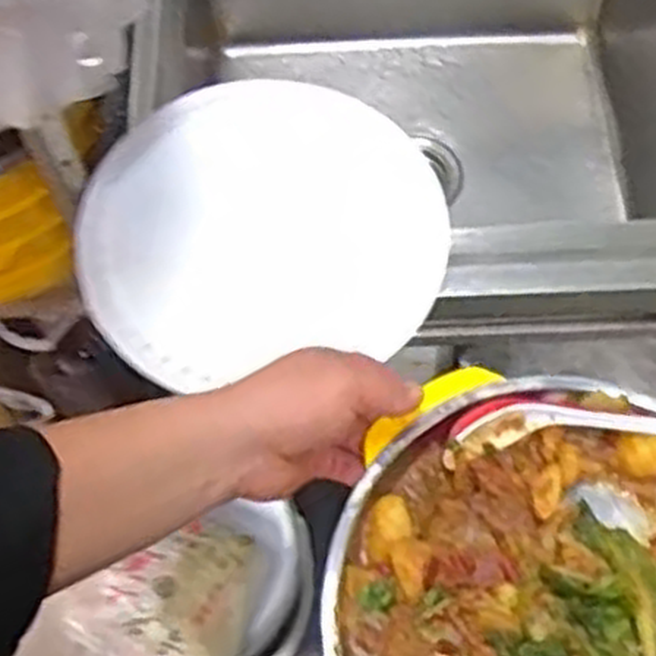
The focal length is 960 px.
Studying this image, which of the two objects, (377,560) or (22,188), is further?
(22,188)

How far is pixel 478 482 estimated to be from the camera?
62.1 cm

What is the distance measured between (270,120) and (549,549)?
18.68 inches

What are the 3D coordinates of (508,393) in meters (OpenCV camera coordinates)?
(0.119, 0.042, 0.641)

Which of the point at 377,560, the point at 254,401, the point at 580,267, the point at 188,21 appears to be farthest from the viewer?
the point at 188,21

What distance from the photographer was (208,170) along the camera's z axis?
890 mm

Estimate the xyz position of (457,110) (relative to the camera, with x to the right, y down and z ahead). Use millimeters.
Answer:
(177, -296, 1284)

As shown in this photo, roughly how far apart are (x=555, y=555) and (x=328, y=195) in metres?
0.403

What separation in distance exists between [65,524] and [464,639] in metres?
0.242

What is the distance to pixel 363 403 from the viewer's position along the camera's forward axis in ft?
1.820

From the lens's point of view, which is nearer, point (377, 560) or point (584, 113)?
point (377, 560)

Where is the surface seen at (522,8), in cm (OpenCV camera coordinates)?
(24.7, -40.7, 118.5)

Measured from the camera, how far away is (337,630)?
581mm

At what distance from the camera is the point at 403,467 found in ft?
2.065

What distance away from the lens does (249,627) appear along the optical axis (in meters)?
1.166

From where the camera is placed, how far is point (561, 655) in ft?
1.845

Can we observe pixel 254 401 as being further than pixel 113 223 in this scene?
No

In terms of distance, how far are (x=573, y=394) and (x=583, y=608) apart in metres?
0.140

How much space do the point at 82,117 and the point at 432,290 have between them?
0.391 m

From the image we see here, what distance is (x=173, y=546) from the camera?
1.154 m

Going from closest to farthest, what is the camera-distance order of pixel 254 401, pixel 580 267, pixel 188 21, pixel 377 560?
pixel 254 401 → pixel 377 560 → pixel 580 267 → pixel 188 21

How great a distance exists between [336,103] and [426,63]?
40.8 centimetres

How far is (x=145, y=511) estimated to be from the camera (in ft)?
1.700
